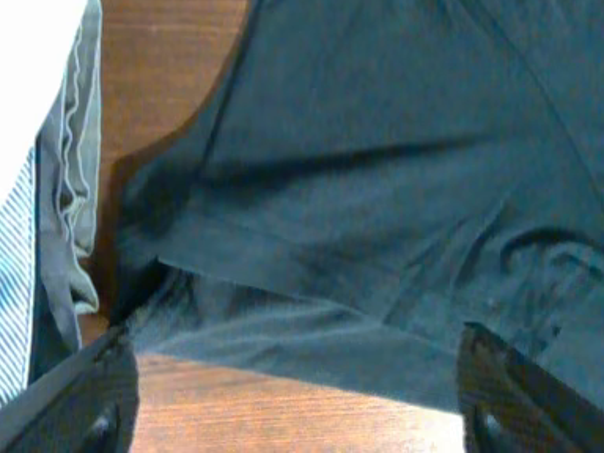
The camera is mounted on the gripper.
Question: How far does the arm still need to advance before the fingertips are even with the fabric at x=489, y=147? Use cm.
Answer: 16.6 cm

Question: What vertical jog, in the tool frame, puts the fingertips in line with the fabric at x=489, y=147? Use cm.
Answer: 3.1 cm down

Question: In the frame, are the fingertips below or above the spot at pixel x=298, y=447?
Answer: above

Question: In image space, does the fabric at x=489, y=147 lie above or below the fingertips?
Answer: above

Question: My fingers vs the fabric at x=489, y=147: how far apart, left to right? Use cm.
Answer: 9.5 cm to the right

